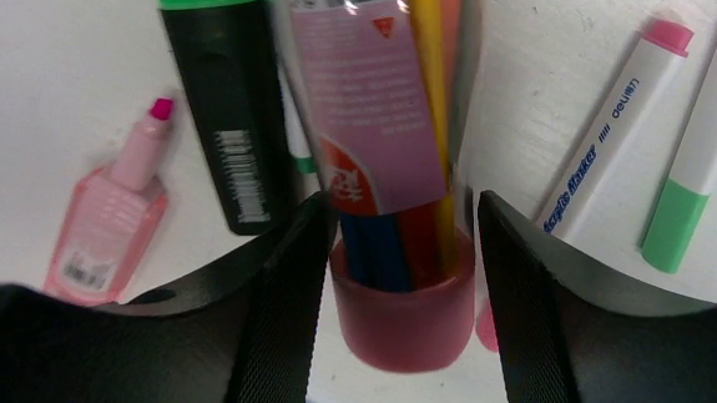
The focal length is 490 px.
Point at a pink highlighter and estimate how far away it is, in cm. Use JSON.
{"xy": [111, 215], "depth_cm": 15.5}
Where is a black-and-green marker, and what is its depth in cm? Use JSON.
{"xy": [220, 51], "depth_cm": 12.8}
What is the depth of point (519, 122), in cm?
14.9
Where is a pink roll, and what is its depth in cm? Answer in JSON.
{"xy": [373, 77], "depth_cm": 10.5}
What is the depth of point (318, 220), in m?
0.127
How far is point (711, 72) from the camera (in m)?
0.138
